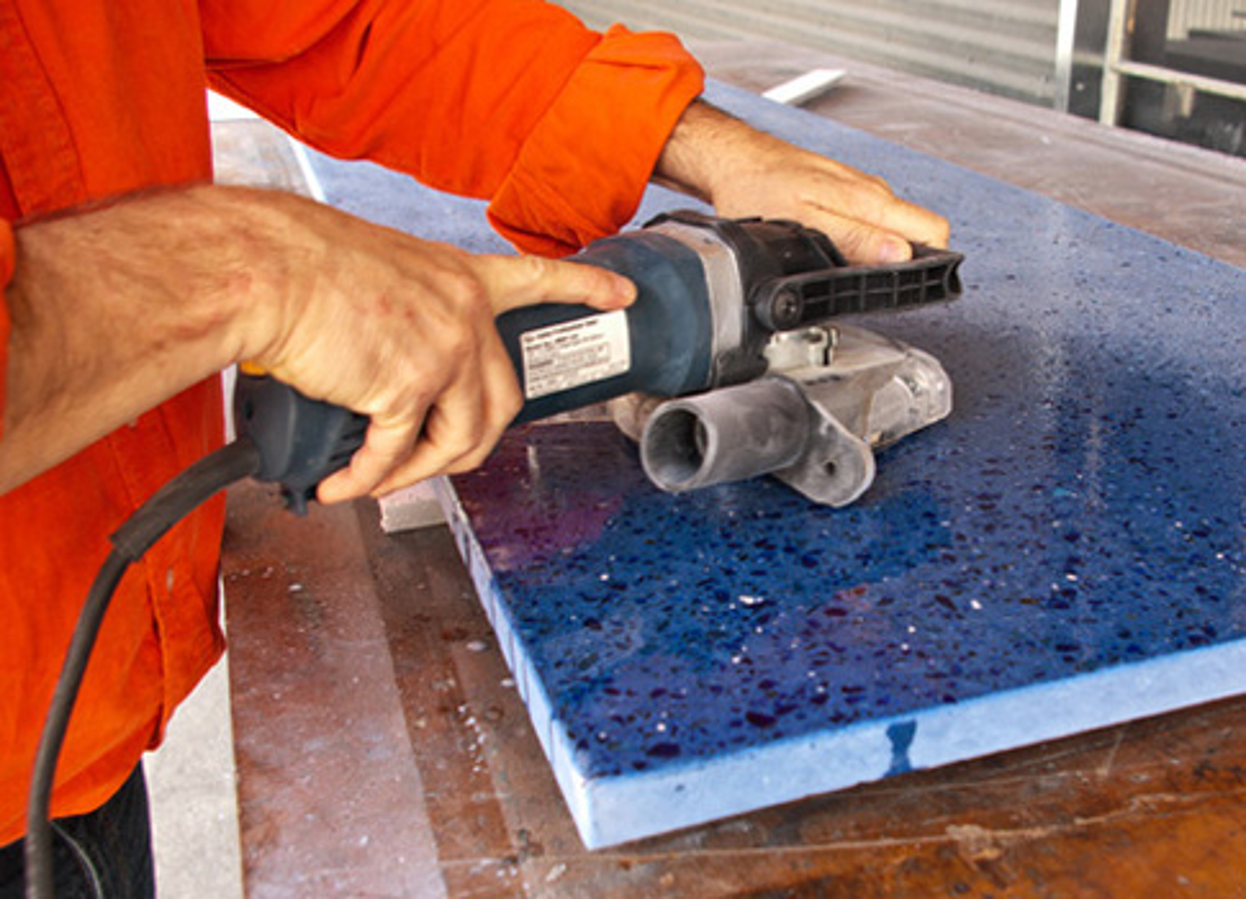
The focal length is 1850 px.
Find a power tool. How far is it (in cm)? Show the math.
Location: (697, 355)
Edge pixels: (240, 417), (959, 294)
Size in the image = sqrt((959 - 240)**2 + (417 - 294)**2) = 729 px
Actual size ~ 35.5 cm
Distance from the camera = focal length * actual size / size in the image = 1850 * 35.5 / 729 = 90.1 cm
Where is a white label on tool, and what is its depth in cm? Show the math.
Location: (574, 353)
Edge pixels: (525, 371), (625, 335)
Size in the image = sqrt((625 - 525)**2 + (371 - 335)**2) = 106 px
Actual size ~ 4.9 cm
Distance from the camera = focal length * actual size / size in the image = 1850 * 4.9 / 106 = 85.5 cm
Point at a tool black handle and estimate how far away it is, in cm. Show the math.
Location: (859, 288)
Edge pixels: (754, 309), (959, 273)
Size in the image = sqrt((959 - 754)**2 + (309 - 273)**2) = 208 px
Actual size ~ 10.4 cm
Distance from the camera = focal length * actual size / size in the image = 1850 * 10.4 / 208 = 92.5 cm
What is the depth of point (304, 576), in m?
1.00
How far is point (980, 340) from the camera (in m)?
1.10
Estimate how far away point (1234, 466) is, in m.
0.94
